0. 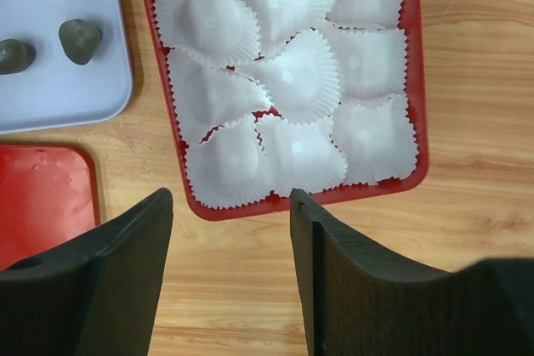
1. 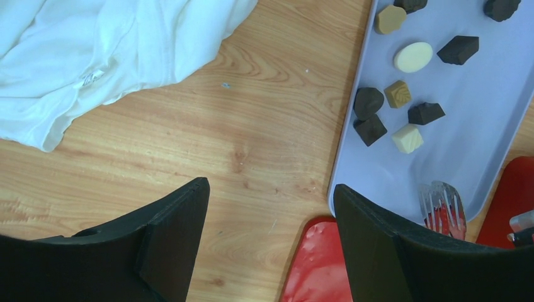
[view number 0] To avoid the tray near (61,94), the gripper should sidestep right.
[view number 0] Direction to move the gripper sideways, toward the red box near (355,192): right.
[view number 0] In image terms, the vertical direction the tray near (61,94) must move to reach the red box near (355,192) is down.
